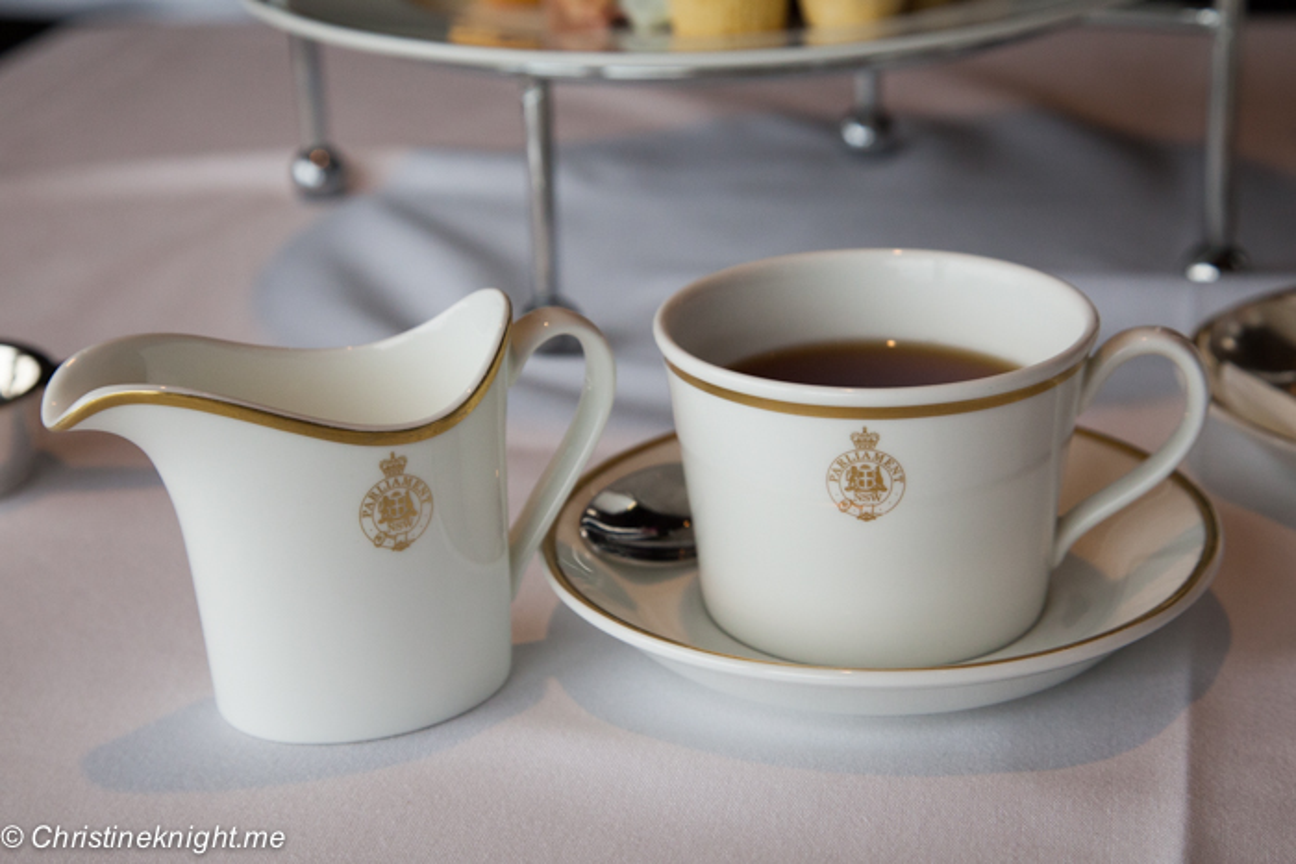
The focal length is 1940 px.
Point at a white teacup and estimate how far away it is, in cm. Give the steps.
Position in the image: (909, 444)
Opposite edges: (693, 494), (1204, 389)
Apparent span = √((1204 − 693)² + (494 − 389)²) = 522 px
Real span ≈ 10.8 cm
Depth = focal length × real span / apparent span = 1940 × 10.8 / 522 = 40.1 cm
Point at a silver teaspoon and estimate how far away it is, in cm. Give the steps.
Position in the image: (643, 517)
Opposite edges: (580, 526), (687, 509)
Apparent span = √((687 − 580)² + (526 − 509)²) = 108 px
Real span ≈ 2.5 cm
Depth = focal length × real span / apparent span = 1940 × 2.5 / 108 = 44.9 cm
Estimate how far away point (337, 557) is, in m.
0.386
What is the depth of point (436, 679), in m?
0.406
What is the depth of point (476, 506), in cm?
40.3
